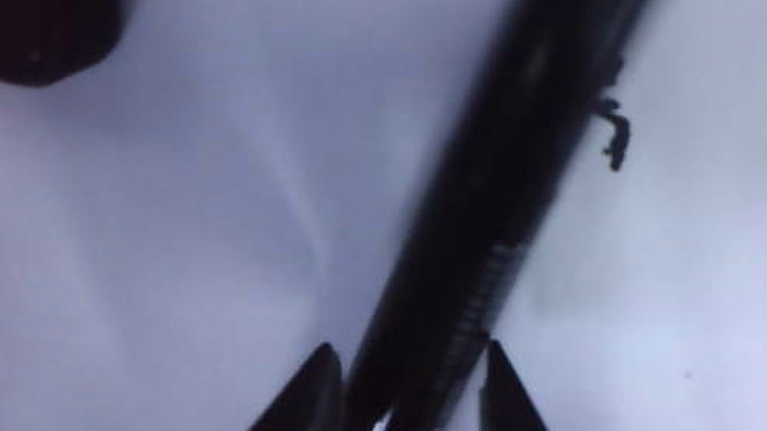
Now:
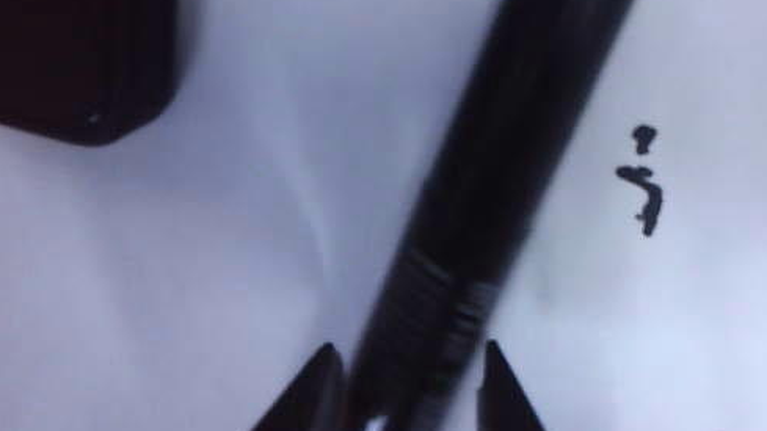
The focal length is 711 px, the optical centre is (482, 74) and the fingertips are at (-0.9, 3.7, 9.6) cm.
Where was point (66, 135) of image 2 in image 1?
[4, 74]
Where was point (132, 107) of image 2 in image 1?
[74, 44]
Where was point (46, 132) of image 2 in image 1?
out of view
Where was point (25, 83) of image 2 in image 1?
out of view
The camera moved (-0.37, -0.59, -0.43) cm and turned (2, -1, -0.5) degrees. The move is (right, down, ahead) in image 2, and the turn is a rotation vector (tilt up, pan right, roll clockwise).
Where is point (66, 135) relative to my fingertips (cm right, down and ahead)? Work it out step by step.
Match in image 1: (4, 74)
Lens distortion: small
Corrected for the turn = (4, 74) rotated by (-2, 1, 0.5) degrees = (21, 95)
Parallax in x = 21 - 66 = -45 px
Pixels from centre = 21 - 482 = -461 px
Depth = (focal length * move right - pixels from centre * move ahead) / parallax = (711 * (-0.37) - (-461) * (-0.43)) / (-45) = (-263.07 - 198.23) / (-45) = -461.3 / (-45) = 10.3 cm
Right of the camera = (x - centre x) * depth / focal length = (66 - 482) * 10.3 / 711 = -6.0 cm
Down from the camera = (y - centre y) * depth / focal length = (135 - 74) * 10.3 / 711 = 0.9 cm
From the fingertips = (right, down, depth) - fingertips = (-6.0, 0.9, 10.3) - (-0.9, 3.7, 9.6) = (-5.1, -2.8, 0.7) cm
Would the fingertips close on that exact spot? no
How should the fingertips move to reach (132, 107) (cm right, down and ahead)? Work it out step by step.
Match in image 1: (74, 44)
Lens distortion: small
Corrected for the turn = (74, 44) rotated by (-2, 1, 0.5) degrees = (91, 66)
Parallax in x = 91 - 132 = -41 px
Pixels from centre = 91 - 482 = -391 px
Depth = (focal length * move right - pixels from centre * move ahead) / parallax = (711 * (-0.37) - (-391) * (-0.43)) / (-41) = (-263.07 - 168.13) / (-41) = -431.2 / (-41) = 10.5 cm
Right of the camera = (x - centre x) * depth / focal length = (132 - 482) * 10.5 / 711 = -5.2 cm
Down from the camera = (y - centre y) * depth / focal length = (107 - 74) * 10.5 / 711 = 0.5 cm
From the fingertips = (right, down, depth) - fingertips = (-5.2, 0.5, 10.5) - (-0.9, 3.7, 9.6) = (-4.3, -3.2, 0.9) cm
Would the fingertips close on that exact spot? no
